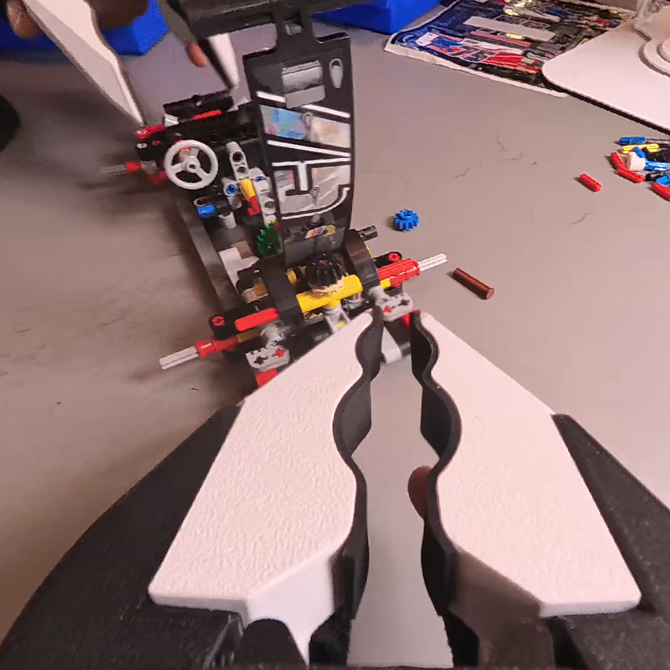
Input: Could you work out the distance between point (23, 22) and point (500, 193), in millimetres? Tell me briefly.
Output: About 261 millimetres.
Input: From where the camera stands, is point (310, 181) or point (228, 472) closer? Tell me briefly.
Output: Point (228, 472).
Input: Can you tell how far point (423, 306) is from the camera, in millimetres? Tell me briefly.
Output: Approximately 242 millimetres.
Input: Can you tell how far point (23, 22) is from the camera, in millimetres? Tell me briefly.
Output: Maybe 279 millimetres.
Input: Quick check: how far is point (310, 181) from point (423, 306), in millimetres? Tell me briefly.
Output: It's about 99 millimetres.
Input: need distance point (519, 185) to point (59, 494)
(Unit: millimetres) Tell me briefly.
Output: Around 281 millimetres, point to point.
